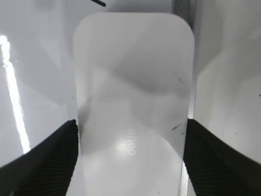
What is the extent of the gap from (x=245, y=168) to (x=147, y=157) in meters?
0.057

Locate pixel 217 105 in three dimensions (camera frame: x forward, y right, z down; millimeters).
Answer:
(149, 64, 11)

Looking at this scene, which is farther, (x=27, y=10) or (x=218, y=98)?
(x=218, y=98)

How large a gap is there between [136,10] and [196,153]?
9.0 centimetres

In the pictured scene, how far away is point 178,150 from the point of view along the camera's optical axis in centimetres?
11.4

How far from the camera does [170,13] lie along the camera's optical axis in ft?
0.412

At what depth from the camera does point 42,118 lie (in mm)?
151

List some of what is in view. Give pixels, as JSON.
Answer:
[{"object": "eraser", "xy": [132, 102]}]

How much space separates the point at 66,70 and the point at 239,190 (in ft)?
0.386

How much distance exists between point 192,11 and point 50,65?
0.326ft

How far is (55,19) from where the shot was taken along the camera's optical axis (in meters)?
0.127

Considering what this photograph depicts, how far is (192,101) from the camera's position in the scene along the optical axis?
14.9cm

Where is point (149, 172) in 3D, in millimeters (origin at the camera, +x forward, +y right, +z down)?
(120, 11, 49)

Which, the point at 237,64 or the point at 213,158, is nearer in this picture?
the point at 213,158

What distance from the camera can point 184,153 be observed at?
4.57 inches

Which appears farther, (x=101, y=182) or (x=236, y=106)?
(x=236, y=106)

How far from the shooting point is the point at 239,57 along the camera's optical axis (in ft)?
0.447

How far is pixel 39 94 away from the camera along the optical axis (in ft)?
0.475
